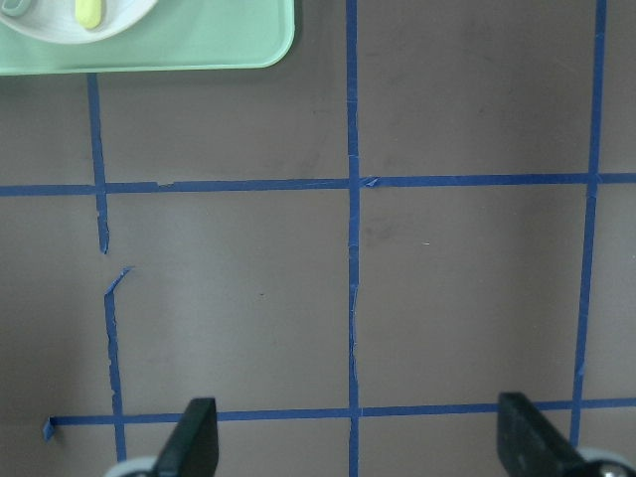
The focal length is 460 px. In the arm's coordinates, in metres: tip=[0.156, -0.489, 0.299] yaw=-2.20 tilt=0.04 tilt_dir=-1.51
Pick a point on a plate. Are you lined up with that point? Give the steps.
Plate: pixel (50, 22)
Spot straight below the gripper: (324, 274)
Gap right in the picture ≈ -0.245 m
Gap up in the picture ≈ 0.241 m
Picture right, in the arm's axes = (cos(yaw), sin(yaw)) = (cos(-2.20), sin(-2.20)) = (-0.589, -0.808)
Picture up, in the arm's axes = (-sin(yaw), cos(yaw)) = (0.808, -0.589)
Move = gap right × picture right + gap up × picture up = -0.245 × (-0.589, -0.808) + 0.241 × (0.808, -0.589) = (0.339, 0.056) m
Goal = tip + move = (0.156, -0.489) + (0.339, 0.056) = (0.495, -0.433) m
Distance to move = √(0.339² + 0.056²) = 0.344 m
Lined up (within 0.02 m)? 0.344 ≥ 0.02, so no
